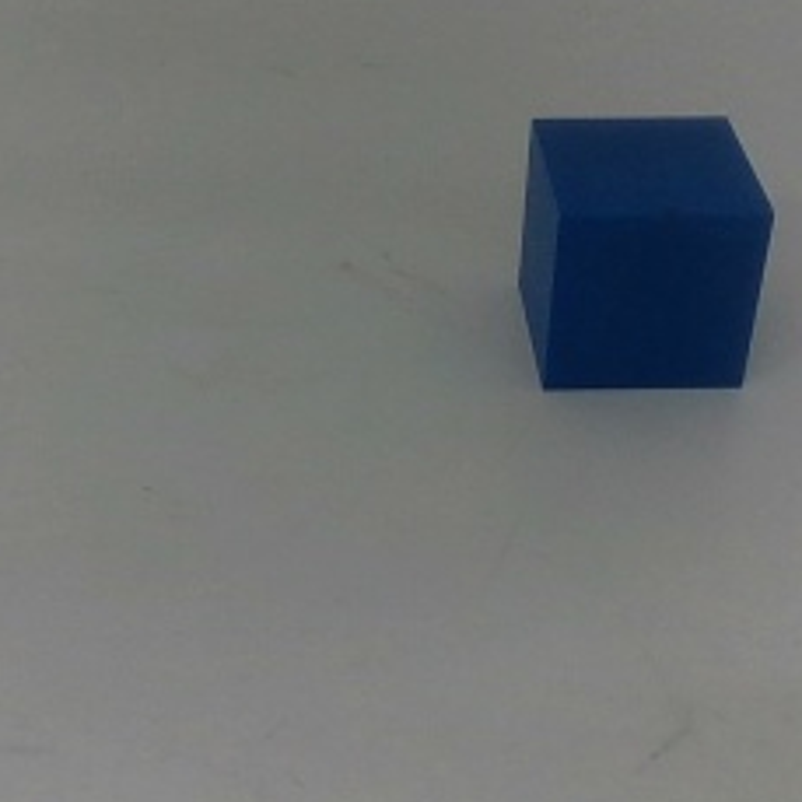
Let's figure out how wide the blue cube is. 2.4 inches
